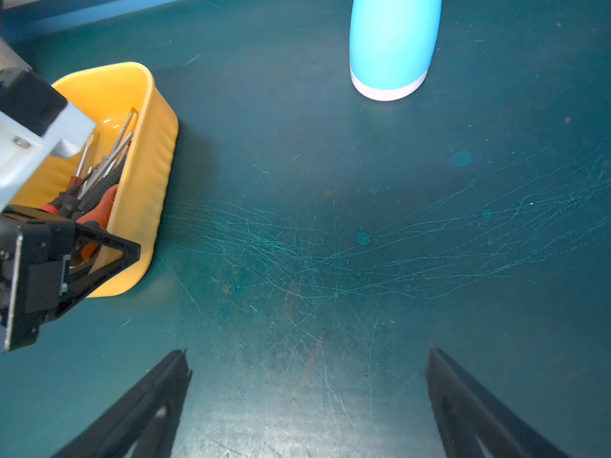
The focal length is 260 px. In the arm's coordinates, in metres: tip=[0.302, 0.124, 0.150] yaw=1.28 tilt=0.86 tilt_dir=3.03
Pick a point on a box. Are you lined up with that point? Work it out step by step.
Box: pixel (146, 162)
Spot straight below the gripper: (335, 354)
Gap right in the image: about -0.183 m
Gap up in the image: about 0.168 m
Image right, in the arm's axes = (cos(yaw), sin(yaw)) = (cos(1.28), sin(1.28)) = (0.287, 0.958)
Image up, in the arm's axes = (-sin(yaw), cos(yaw)) = (-0.958, 0.287)
Move = gap right * image right + gap up * image up = -0.183 * (0.287, 0.958) + 0.168 * (-0.958, 0.287) = (-0.213, -0.127) m
Goal = tip + move = (0.302, 0.124) + (-0.213, -0.127) = (0.089, -0.003) m
Length of the move = sqrt((-0.213)^2 + (-0.127)^2) = 0.248 m
Lined up (within 0.02 m)? 0.248 >= 0.02, so no
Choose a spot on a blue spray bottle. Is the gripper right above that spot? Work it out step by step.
Blue spray bottle: pixel (394, 49)
Spot straight below the gripper: (335, 354)
Gap right in the image: about 0.070 m
Gap up in the image: about 0.238 m
Image right, in the arm's axes = (cos(yaw), sin(yaw)) = (cos(1.28), sin(1.28)) = (0.287, 0.958)
Image up, in the arm's axes = (-sin(yaw), cos(yaw)) = (-0.958, 0.287)
Move = gap right * image right + gap up * image up = 0.070 * (0.287, 0.958) + 0.238 * (-0.958, 0.287) = (-0.208, 0.135) m
Goal = tip + move = (0.302, 0.124) + (-0.208, 0.135) = (0.094, 0.259) m
Length of the move = sqrt((-0.208)^2 + 0.135^2) = 0.248 m
Lined up (within 0.02 m)? 0.248 >= 0.02, so no
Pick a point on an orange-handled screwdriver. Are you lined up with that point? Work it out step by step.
Orange-handled screwdriver: pixel (99, 213)
Spot straight below the gripper: (335, 354)
Gap right in the image: about -0.218 m
Gap up in the image: about 0.115 m
Image right, in the arm's axes = (cos(yaw), sin(yaw)) = (cos(1.28), sin(1.28)) = (0.287, 0.958)
Image up, in the arm's axes = (-sin(yaw), cos(yaw)) = (-0.958, 0.287)
Move = gap right * image right + gap up * image up = -0.218 * (0.287, 0.958) + 0.115 * (-0.958, 0.287) = (-0.173, -0.176) m
Goal = tip + move = (0.302, 0.124) + (-0.173, -0.176) = (0.129, -0.052) m
Length of the move = sqrt((-0.173)^2 + (-0.176)^2) = 0.247 m
Lined up (within 0.02 m)? 0.247 >= 0.02, so no
